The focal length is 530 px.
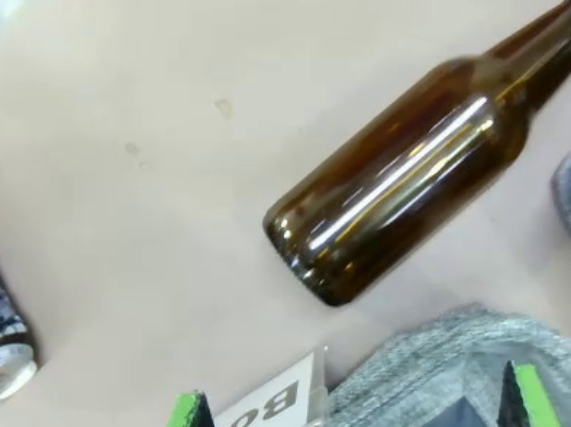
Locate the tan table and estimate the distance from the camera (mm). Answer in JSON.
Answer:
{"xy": [158, 71], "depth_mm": 296}

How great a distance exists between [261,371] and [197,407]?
13.5 centimetres

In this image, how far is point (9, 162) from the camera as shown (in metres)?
0.313

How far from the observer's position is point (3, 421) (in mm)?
283

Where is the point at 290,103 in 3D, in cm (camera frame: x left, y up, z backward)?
(-0.3, 5.8, -27.3)

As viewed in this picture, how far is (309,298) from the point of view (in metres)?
0.254

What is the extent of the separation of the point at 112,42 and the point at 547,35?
24.8 centimetres

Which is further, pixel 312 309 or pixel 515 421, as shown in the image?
pixel 312 309

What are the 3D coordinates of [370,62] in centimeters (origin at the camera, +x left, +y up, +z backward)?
(-4.5, 7.9, -26.7)

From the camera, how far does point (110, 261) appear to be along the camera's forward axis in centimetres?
28.2

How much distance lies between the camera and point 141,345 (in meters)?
0.270

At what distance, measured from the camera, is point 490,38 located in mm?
254

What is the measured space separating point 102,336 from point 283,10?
0.210 m

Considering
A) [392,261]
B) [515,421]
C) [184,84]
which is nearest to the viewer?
[515,421]

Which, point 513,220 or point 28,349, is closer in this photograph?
point 513,220

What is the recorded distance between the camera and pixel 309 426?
0.168 meters

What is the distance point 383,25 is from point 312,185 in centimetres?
11.3

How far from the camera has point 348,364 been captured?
0.244 meters
